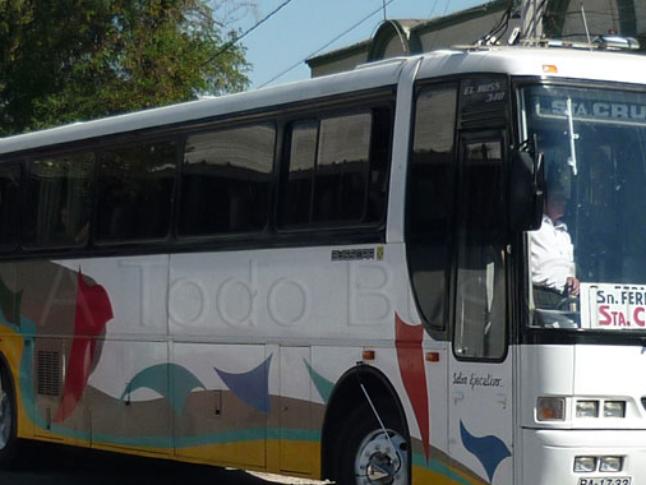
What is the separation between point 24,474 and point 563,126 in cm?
855

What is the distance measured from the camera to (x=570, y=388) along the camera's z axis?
9866 millimetres

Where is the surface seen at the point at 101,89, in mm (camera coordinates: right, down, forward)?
(-4585, -3158, 33450)

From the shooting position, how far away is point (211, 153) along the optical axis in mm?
13421

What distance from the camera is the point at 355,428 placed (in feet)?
38.1

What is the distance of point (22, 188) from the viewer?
54.0 ft

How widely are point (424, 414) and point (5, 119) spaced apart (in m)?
28.9

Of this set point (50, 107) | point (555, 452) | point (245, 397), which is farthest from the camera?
point (50, 107)

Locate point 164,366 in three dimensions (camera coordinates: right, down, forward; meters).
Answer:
(-1.37, 1.08, 13.88)

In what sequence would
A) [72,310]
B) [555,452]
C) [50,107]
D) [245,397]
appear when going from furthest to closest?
[50,107], [72,310], [245,397], [555,452]

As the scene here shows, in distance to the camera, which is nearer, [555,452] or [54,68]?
[555,452]

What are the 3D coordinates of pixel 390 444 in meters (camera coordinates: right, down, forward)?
(0.47, 1.42, 11.20)

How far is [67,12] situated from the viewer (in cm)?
3387

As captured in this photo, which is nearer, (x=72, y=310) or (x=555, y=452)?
(x=555, y=452)

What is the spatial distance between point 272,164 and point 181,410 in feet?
7.97

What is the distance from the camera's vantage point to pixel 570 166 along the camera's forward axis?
10.2 metres

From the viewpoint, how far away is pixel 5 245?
1667 centimetres

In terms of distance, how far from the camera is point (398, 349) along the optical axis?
11026mm

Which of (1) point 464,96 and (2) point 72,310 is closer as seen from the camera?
(1) point 464,96

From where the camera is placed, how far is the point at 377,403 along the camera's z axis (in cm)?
1141

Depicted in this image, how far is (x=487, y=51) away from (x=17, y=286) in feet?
23.6

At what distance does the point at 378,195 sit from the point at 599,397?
2.31 meters

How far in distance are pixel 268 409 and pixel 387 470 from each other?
1.49m
